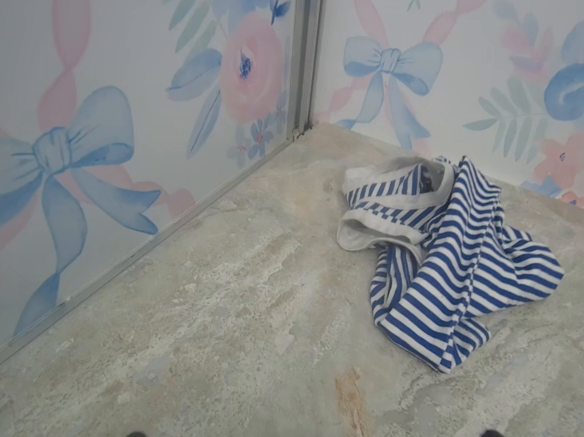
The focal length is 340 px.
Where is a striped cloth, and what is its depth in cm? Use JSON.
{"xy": [459, 267], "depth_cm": 25.6}
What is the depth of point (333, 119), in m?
0.563
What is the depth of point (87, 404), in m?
0.194
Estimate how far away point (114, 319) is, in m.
0.236
